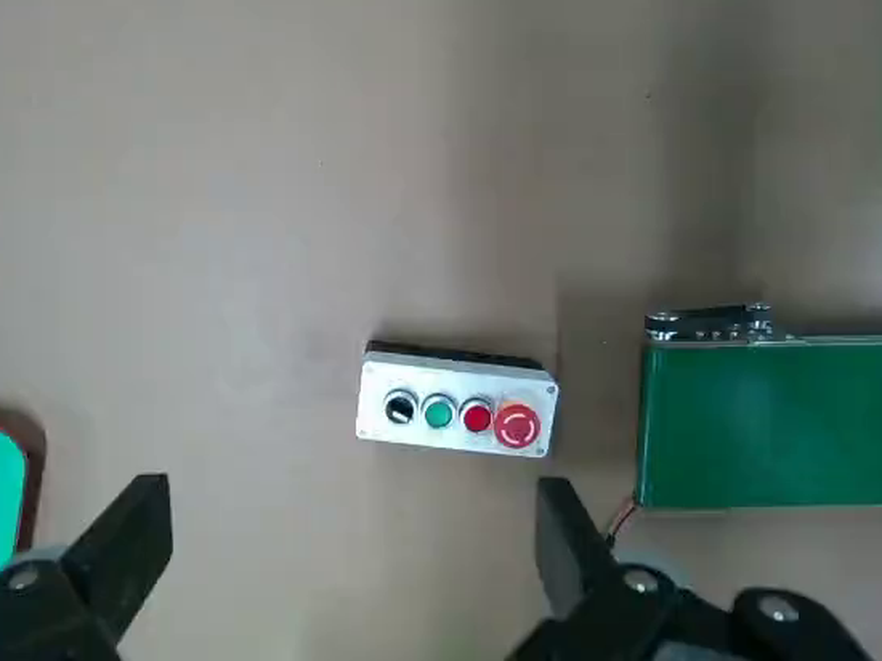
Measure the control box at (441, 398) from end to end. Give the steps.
Actual size ≈ 17.2 cm
Opposite edges: (357, 388), (555, 412)
Apparent size = sqrt((555 - 357)^2 + (412 - 388)^2) = 199 px
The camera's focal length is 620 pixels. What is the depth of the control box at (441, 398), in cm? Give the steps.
Distance = focal length * actual size / apparent size = 620 * 17.2 / 199 = 53.6 cm
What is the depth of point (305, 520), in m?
0.632
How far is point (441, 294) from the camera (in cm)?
58.9
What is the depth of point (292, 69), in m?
0.550
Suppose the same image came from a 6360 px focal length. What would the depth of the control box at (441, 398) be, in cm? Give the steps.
Distance = focal length * actual size / apparent size = 6360 * 17.2 / 199 = 549.7 cm
